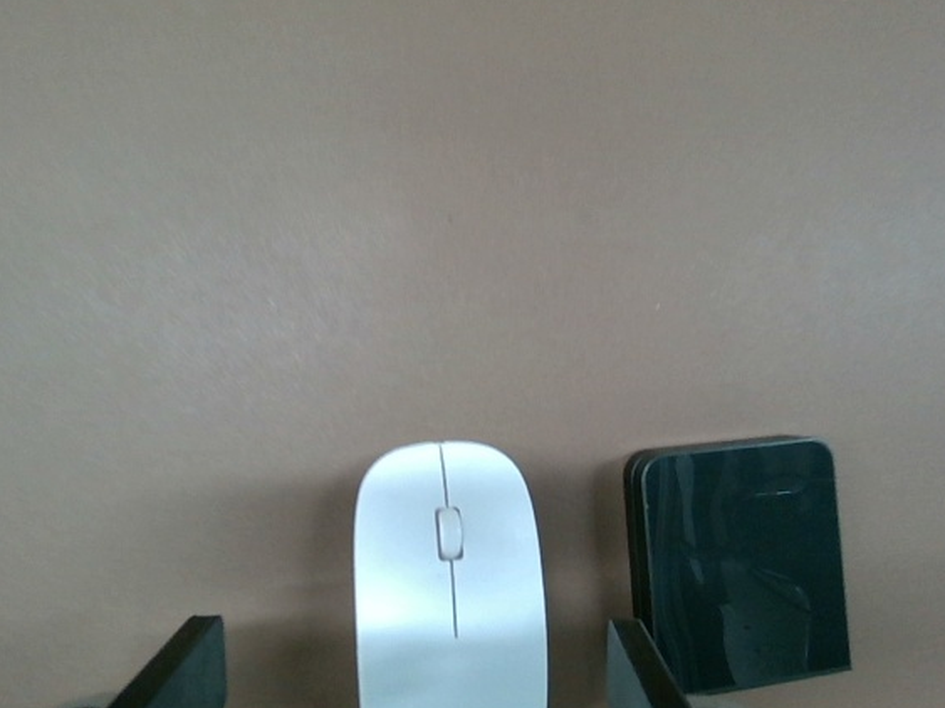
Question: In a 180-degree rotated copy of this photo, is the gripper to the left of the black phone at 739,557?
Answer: No

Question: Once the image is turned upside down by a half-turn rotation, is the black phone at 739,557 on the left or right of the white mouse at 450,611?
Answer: Left

